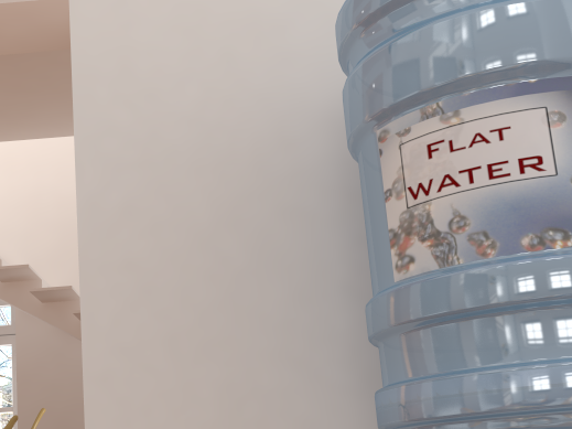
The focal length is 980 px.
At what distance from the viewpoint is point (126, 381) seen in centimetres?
130

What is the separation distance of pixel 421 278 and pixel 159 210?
0.50 m

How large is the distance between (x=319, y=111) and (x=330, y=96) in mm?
28

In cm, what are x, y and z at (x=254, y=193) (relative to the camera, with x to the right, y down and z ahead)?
(-5, -3, 138)

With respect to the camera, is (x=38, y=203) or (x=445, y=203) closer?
(x=445, y=203)

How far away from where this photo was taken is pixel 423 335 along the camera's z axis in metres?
0.98

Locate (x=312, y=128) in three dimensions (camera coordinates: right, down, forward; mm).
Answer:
(37, -122, 1407)

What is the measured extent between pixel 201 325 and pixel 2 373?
8872 millimetres

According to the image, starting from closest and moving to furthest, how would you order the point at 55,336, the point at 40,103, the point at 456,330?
the point at 456,330 → the point at 40,103 → the point at 55,336

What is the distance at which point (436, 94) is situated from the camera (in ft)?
3.29

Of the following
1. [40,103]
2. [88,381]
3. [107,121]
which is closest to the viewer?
[88,381]

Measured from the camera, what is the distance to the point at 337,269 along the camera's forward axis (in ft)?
4.44

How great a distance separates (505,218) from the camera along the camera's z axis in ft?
3.10

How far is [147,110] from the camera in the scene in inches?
55.3

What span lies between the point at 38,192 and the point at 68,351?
136cm

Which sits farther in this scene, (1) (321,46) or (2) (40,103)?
(2) (40,103)

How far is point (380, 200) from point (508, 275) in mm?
183

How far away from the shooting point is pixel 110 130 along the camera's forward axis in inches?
54.9

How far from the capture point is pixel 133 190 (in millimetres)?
1374

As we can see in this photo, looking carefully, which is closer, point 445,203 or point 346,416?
point 445,203

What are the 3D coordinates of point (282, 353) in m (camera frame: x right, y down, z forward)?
(0.00, 0.19, 1.32)

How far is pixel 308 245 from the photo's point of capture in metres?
1.36

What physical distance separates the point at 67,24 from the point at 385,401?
367cm
